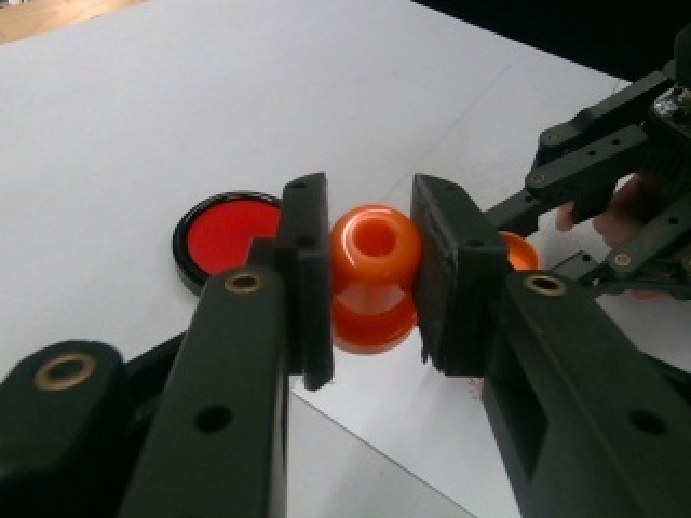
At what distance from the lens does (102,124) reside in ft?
0.95

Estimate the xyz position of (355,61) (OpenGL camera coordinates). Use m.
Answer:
(0.008, 0.167, -0.395)

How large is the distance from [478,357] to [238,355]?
4.8 centimetres

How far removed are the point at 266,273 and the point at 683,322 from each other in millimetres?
272

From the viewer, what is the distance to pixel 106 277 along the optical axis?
0.22 m

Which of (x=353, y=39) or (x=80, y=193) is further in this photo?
(x=353, y=39)

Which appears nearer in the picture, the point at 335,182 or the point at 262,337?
the point at 262,337

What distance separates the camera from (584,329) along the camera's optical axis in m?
0.06

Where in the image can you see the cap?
(519, 251)

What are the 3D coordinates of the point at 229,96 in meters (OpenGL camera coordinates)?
(-0.082, 0.116, -0.332)

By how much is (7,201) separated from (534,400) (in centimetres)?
26.5

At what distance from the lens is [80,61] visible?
1.084 feet

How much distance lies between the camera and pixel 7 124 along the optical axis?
27.5cm

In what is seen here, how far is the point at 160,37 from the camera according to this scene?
0.37 m

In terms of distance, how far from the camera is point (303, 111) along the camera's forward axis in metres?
0.33

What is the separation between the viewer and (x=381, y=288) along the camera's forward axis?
0.309 feet

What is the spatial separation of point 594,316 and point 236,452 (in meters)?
0.05

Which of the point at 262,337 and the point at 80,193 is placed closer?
the point at 262,337
